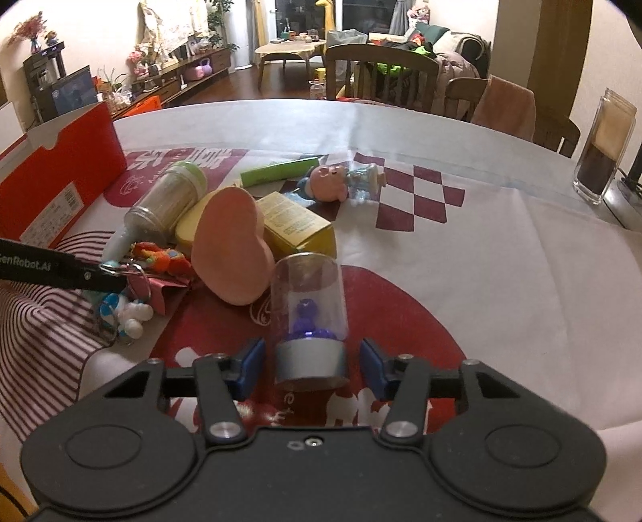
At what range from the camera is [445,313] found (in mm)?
187

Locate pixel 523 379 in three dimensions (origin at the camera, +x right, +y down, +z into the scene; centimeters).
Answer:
(13.4, 6.8, 15.1)

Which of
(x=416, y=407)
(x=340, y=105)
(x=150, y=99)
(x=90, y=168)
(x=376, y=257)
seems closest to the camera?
(x=416, y=407)

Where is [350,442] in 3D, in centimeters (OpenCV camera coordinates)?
(0.7, 3.4, 5.4)

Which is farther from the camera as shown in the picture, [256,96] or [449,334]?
[256,96]

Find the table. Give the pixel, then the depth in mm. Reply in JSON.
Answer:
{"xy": [502, 249], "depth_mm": 224}

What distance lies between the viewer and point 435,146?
34.5cm

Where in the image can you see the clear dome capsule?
[308,321]

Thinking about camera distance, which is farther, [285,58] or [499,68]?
[285,58]

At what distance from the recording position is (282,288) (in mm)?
144

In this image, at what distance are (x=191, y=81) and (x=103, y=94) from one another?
1401mm

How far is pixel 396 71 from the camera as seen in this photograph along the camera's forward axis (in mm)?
1293

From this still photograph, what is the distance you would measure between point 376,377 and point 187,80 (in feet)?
12.611

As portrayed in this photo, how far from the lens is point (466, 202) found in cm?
26.5

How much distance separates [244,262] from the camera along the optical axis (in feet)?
0.588

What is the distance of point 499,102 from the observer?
0.617 meters

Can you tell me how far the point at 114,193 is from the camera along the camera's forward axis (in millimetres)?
299

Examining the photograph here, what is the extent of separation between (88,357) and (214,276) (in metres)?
0.112

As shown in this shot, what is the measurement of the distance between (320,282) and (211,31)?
177.19 inches
